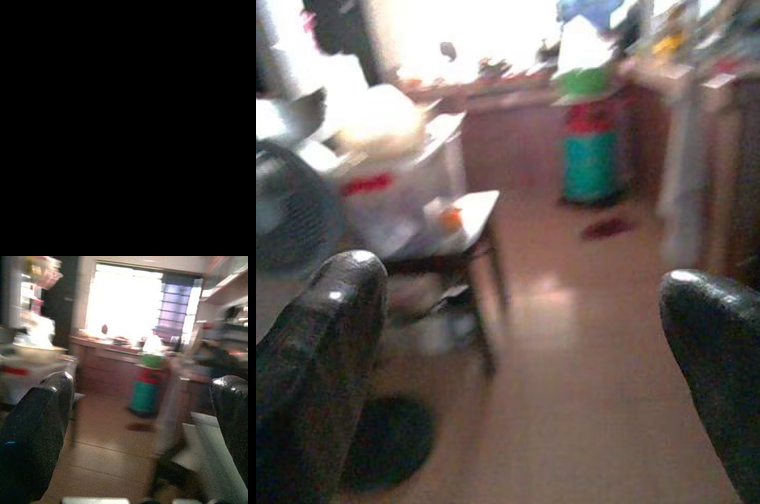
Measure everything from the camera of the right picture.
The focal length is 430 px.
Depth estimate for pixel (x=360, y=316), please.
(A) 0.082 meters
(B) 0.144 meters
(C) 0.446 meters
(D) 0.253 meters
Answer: A
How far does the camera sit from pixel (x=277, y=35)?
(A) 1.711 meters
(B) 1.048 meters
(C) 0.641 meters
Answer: B
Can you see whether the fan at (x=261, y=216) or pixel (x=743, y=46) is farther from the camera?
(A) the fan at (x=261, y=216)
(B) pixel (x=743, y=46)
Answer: B
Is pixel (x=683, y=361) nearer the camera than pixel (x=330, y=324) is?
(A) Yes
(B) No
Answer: B
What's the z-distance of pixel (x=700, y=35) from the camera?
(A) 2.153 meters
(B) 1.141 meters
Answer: B
